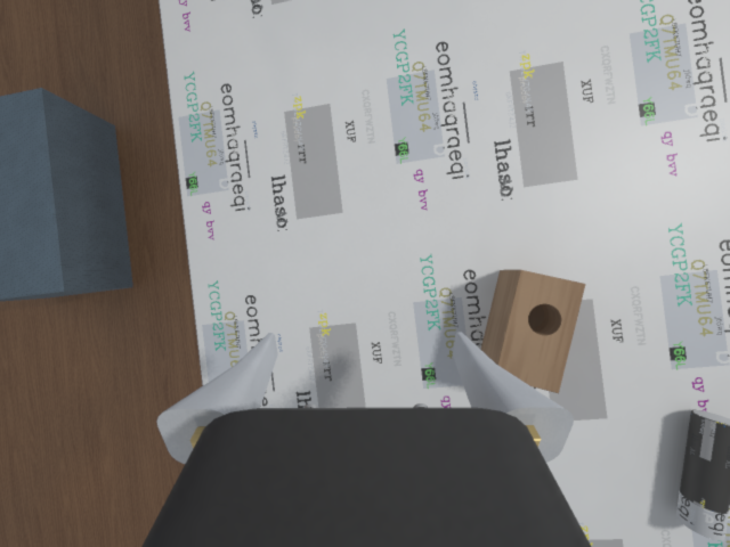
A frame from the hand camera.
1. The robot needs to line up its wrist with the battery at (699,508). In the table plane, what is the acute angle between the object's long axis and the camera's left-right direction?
about 83°
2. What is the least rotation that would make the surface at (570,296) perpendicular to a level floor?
about 90°
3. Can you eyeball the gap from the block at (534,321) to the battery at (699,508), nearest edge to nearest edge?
about 3.8 in
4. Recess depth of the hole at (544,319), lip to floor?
about 0.8 in
